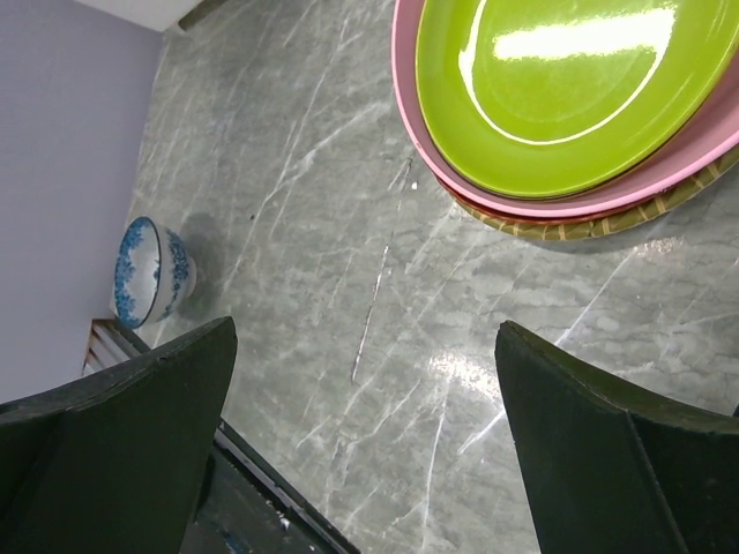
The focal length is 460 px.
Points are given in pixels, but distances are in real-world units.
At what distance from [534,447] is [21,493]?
101 mm

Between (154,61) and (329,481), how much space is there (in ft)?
2.07

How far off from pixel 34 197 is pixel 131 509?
68.0 centimetres

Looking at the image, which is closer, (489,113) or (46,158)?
(489,113)

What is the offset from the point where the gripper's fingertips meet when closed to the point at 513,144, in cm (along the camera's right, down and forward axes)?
(7.2, -8.2, 7.3)

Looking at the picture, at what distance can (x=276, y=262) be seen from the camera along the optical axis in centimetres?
41.0

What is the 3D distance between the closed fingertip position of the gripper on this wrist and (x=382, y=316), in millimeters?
173

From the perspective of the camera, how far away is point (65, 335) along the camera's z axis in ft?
2.22

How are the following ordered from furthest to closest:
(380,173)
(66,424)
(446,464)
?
(380,173)
(446,464)
(66,424)

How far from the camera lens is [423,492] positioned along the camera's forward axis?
287 mm

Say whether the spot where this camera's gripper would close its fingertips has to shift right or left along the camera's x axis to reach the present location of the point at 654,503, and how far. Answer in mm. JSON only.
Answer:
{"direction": "right", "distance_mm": 44}

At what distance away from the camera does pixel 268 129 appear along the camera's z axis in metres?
0.44

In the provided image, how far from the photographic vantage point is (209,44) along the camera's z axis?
53.7 centimetres

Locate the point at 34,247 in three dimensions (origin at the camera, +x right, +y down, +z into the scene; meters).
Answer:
(-0.475, -0.037, 0.619)

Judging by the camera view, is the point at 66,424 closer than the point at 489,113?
Yes

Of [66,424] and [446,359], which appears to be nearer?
[66,424]

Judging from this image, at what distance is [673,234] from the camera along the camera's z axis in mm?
210

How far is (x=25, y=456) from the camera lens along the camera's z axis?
6.3 cm

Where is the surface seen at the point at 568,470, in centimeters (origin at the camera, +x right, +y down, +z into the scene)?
(3.8, 3.9, 9.0)

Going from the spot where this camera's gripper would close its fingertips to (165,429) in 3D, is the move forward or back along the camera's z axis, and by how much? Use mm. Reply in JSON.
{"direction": "back", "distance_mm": 47}

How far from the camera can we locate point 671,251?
8.26 inches

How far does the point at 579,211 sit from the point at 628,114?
0.04m

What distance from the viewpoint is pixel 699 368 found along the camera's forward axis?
0.652ft

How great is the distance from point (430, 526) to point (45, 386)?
0.67 meters

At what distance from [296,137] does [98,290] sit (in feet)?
1.57

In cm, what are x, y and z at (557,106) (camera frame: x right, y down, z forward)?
(8.3, -7.8, 20.9)

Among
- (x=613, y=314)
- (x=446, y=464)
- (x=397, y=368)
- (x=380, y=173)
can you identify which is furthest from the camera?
(x=380, y=173)
